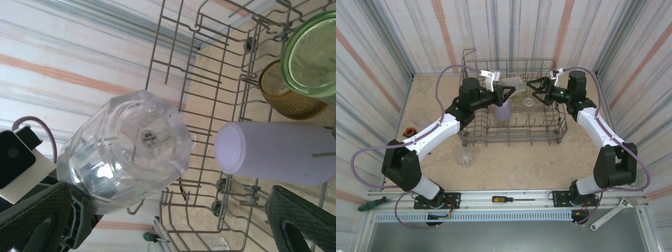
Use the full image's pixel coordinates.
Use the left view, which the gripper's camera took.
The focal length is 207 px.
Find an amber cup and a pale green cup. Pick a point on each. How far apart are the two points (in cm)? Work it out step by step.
Amber cup: at (288, 100), depth ≈ 24.6 cm
Pale green cup: at (312, 52), depth ≈ 15.5 cm
Difference in the image plane ≈ 4.3 cm
Depth difference = 24.6 − 15.5 = 9.1 cm
Total distance = √(difference in the image plane² + depth difference²) = √(4.3² + 9.1²) = 10.1 cm
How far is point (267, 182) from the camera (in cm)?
37.4
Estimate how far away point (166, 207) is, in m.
0.783
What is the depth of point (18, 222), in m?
0.062
